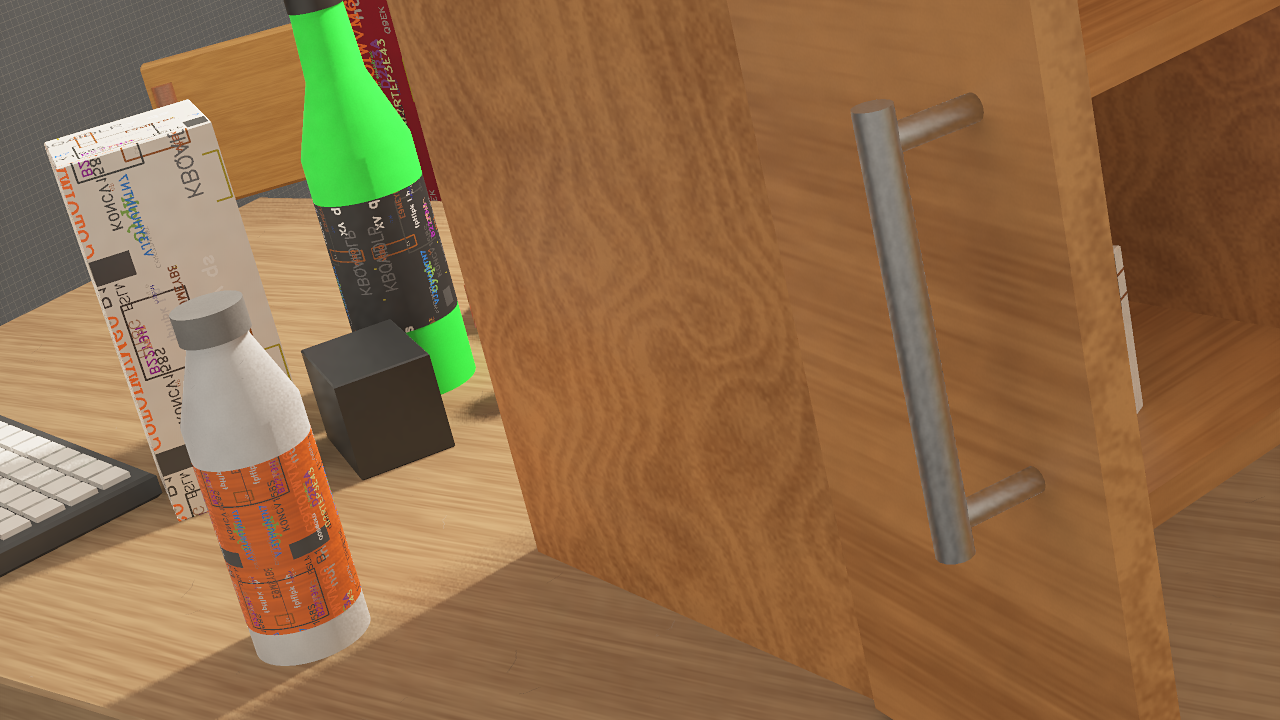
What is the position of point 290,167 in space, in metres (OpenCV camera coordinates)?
(-0.473, -0.260, 2.652)

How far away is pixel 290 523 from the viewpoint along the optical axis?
793 mm

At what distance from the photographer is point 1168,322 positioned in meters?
0.897

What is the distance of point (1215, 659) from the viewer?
2.194 feet

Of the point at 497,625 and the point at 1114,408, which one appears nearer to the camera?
the point at 1114,408

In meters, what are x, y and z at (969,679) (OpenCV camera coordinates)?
(0.103, 0.100, 0.615)

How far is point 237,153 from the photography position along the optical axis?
262.8 cm

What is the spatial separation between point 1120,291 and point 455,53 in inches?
11.22

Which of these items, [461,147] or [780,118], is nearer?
[780,118]

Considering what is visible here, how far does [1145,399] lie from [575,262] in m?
0.261

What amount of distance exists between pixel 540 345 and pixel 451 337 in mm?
285

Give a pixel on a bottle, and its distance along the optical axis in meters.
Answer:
[373, 196], 1.019 meters

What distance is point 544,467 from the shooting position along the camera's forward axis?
2.702ft

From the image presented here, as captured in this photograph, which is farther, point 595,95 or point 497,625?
point 497,625

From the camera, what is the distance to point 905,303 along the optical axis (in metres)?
0.498

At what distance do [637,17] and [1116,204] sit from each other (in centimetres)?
35.3

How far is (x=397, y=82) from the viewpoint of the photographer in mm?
1580

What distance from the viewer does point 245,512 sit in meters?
0.788
